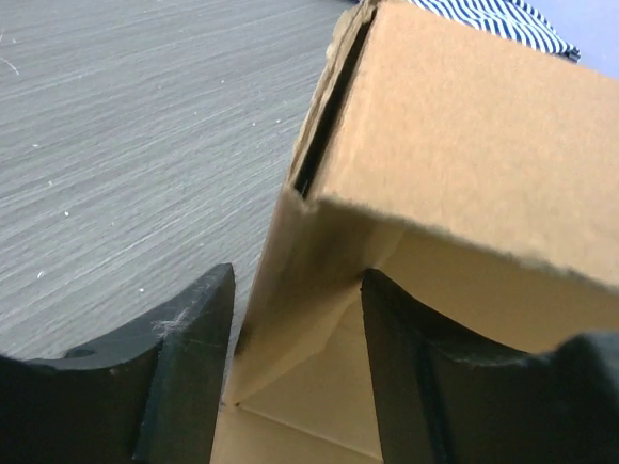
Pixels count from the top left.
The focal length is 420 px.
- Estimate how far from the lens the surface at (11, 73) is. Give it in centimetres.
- about 30.3 centimetres
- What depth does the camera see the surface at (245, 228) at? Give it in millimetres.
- about 270 millimetres
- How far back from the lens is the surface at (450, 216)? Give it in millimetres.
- about 68 millimetres
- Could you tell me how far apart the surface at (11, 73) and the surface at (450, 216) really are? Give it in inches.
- about 14.1 inches
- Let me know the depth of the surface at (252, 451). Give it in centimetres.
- about 19.2 centimetres
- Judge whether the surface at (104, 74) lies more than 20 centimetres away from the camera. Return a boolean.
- true
